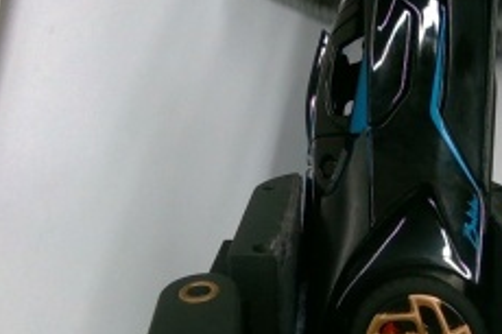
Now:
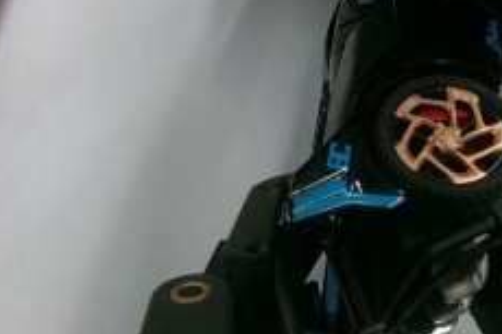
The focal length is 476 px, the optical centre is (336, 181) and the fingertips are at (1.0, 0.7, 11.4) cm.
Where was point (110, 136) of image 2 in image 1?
[103, 240]
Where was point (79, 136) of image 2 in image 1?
[73, 241]
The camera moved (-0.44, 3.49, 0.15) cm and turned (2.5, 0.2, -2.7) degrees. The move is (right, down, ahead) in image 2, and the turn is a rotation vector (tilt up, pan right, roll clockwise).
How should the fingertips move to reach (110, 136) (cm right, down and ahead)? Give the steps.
Match in image 1: (103, 240)
Lens distortion: small
Corrected for the turn = (103, 240) rotated by (-2.5, -0.2, 2.7) degrees = (97, 250)
Shift in y = 250 - 136 = 114 px
Pixels from centre = 250 - 181 = 69 px
Depth = (focal length × move down - pixels from centre × move ahead) / shift = (476 × 3.49 - 69 × 0.15) / 114 = (1661.24 - 10.35) / 114 = 1650.89 / 114 = 14.5 cm
Right of the camera = (x - centre x) × depth / focal length = (110 - 336) × 14.5 / 476 = -6.9 cm
Down from the camera = (y - centre y) × depth / focal length = (136 - 181) × 14.5 / 476 = -1.4 cm
Offset = (right, down, depth) - fingertips = (-6.9, -1.4, 14.5) - (1.0, 0.7, 11.4) = (-7.9, -2.1, 3.1) cm
Between the fingers? no
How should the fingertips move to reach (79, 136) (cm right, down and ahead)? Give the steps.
Match in image 1: (73, 241)
Lens distortion: small
Corrected for the turn = (73, 241) rotated by (-2.5, -0.2, 2.7) degrees = (66, 250)
Shift in y = 250 - 136 = 114 px
Pixels from centre = 250 - 181 = 69 px
Depth = (focal length × move down - pixels from centre × move ahead) / shift = (476 × 3.49 - 69 × 0.15) / 114 = (1661.24 - 10.35) / 114 = 1650.89 / 114 = 14.5 cm
Right of the camera = (x - centre x) × depth / focal length = (79 - 336) × 14.5 / 476 = -7.8 cm
Down from the camera = (y - centre y) × depth / focal length = (136 - 181) × 14.5 / 476 = -1.4 cm
Offset = (right, down, depth) - fingertips = (-7.8, -1.4, 14.5) - (1.0, 0.7, 11.4) = (-8.8, -2.1, 3.1) cm
Between the fingers? no
